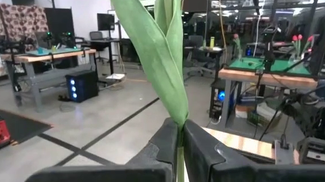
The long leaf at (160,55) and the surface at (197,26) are 4.8 m apart.
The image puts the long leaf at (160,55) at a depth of 0.1 m.
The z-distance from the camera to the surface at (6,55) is 2.8 m.
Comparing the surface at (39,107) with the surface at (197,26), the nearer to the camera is the surface at (39,107).
